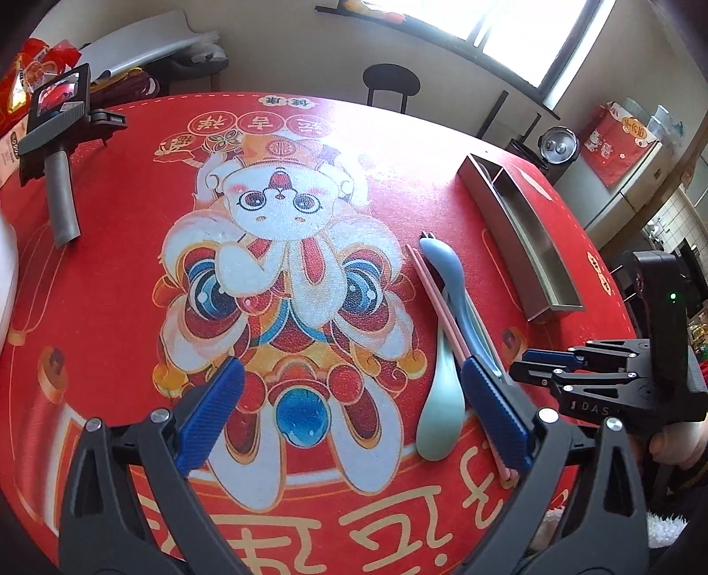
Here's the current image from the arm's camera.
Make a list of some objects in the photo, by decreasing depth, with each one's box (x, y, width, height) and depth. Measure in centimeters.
silver pot lid: [539, 126, 41, 39]; 112.4 cm
black chair: [363, 63, 58, 51]; 77.2 cm
metal cutlery tray: [458, 154, 126, 168]; 23.7 cm
blue spoon: [419, 237, 83, 141]; 23.1 cm
pink chopstick: [405, 244, 111, 237]; 20.0 cm
green spoon: [416, 323, 50, 138]; 16.2 cm

